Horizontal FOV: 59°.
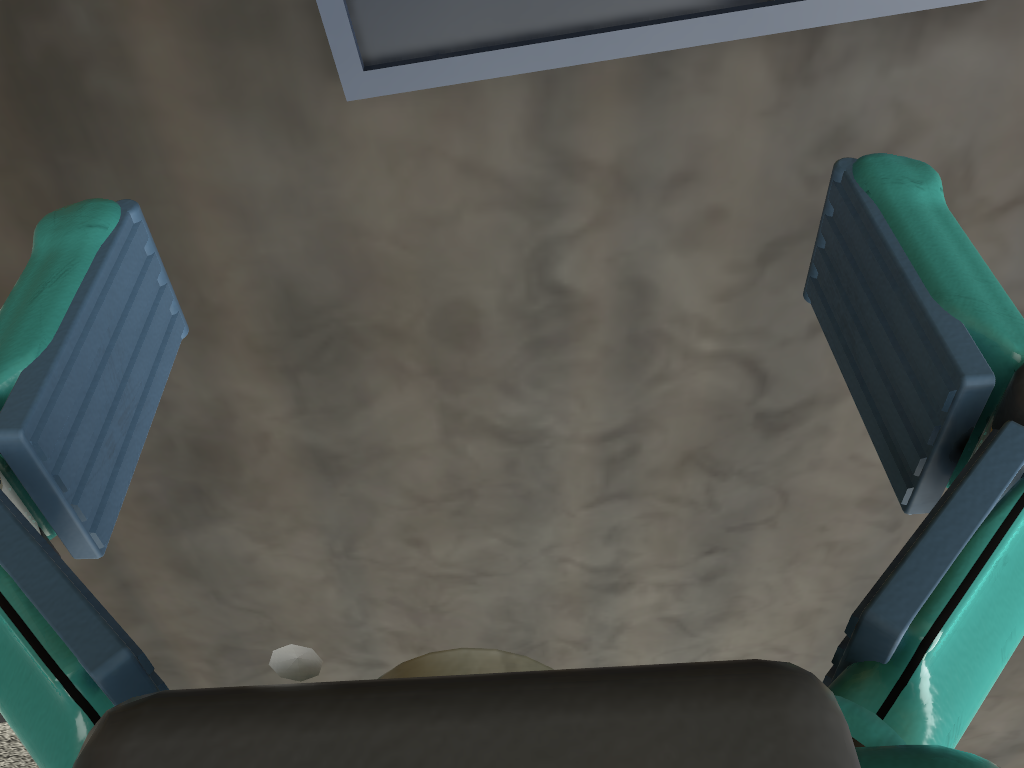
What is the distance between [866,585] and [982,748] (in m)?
0.267

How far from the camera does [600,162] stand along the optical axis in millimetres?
292

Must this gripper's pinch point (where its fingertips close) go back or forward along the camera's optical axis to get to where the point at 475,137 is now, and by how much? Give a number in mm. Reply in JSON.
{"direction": "forward", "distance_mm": 149}

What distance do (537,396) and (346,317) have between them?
3.33 inches

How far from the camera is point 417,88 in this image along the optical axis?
26.0 centimetres

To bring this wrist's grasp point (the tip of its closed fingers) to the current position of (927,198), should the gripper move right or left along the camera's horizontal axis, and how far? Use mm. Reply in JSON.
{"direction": "right", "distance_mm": 57}

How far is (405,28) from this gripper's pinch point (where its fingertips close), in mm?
141

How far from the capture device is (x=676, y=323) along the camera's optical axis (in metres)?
0.343

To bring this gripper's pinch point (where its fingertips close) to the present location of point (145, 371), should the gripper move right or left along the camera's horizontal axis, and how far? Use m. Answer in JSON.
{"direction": "left", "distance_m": 0.048}

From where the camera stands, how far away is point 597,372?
36.0 centimetres

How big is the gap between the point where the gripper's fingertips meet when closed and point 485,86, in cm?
15.3

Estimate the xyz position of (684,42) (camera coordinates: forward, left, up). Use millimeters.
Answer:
(253, -48, 95)

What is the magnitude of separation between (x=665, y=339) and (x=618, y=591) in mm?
181

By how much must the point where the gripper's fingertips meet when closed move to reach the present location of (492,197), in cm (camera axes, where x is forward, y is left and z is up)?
(16.5, 0.3, 4.1)

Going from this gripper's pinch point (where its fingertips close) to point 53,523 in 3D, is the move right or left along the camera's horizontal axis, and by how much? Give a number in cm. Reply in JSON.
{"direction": "left", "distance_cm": 5.1}

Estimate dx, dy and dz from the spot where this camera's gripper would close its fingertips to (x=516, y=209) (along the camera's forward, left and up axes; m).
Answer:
(0.169, -0.005, 0.038)

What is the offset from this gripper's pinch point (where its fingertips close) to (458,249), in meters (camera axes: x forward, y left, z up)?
(0.180, 0.015, 0.026)

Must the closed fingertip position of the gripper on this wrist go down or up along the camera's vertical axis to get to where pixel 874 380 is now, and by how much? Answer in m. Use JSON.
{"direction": "down", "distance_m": 0.020}

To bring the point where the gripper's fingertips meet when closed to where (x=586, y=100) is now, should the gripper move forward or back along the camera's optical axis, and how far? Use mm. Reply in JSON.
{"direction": "forward", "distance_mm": 141}

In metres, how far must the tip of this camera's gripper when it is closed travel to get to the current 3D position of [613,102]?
0.160
